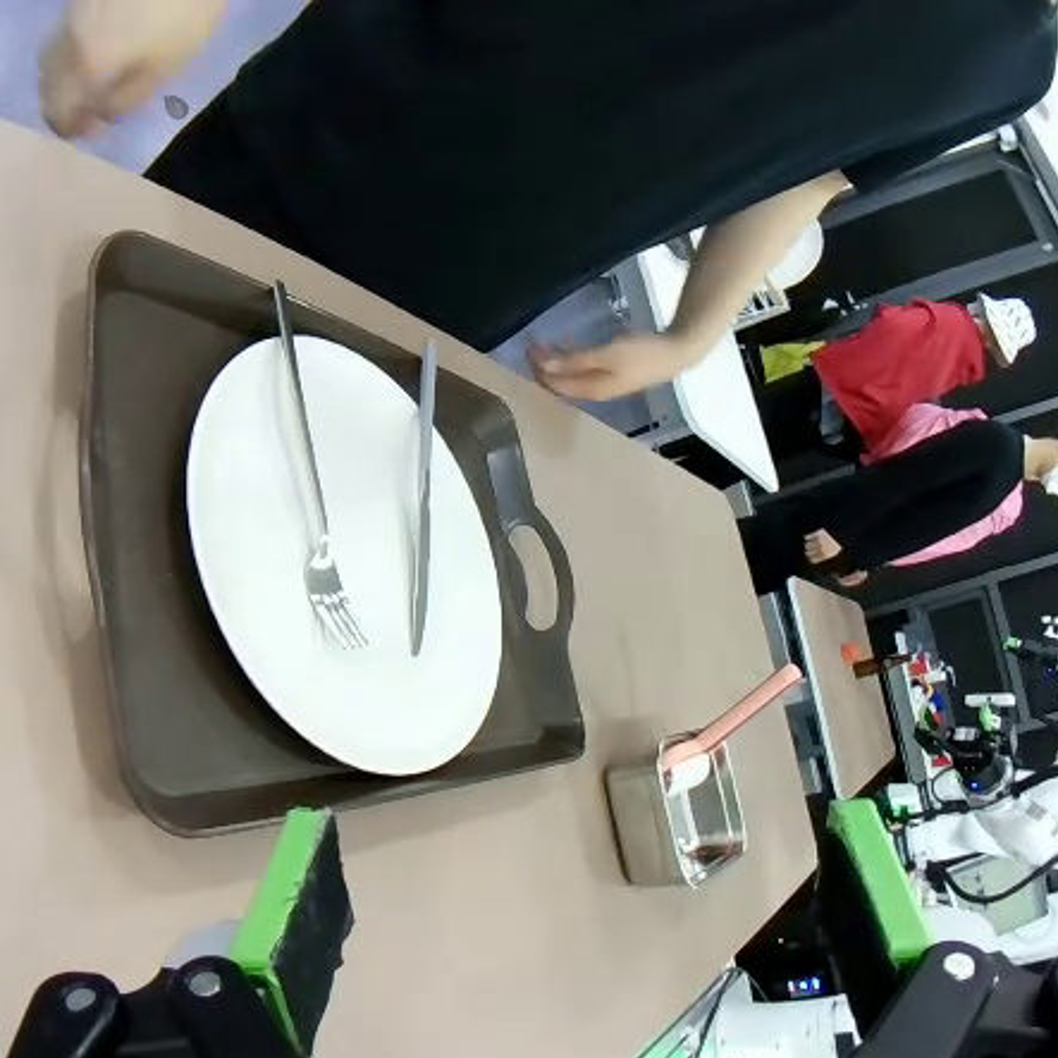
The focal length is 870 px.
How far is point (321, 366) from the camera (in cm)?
48.5
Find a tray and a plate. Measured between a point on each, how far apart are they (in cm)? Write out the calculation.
Tray: pixel (208, 758), depth ≈ 36.5 cm
Plate: pixel (385, 710), depth ≈ 46.0 cm
Difference across the image ≈ 6.5 cm
Depth difference = 46.0 − 36.5 = 9.5 cm
Total distance = √(difference across the image² + depth difference²) = √(6.5² + 9.5²) = 11.5 cm
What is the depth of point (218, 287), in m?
0.427
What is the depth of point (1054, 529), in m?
3.962
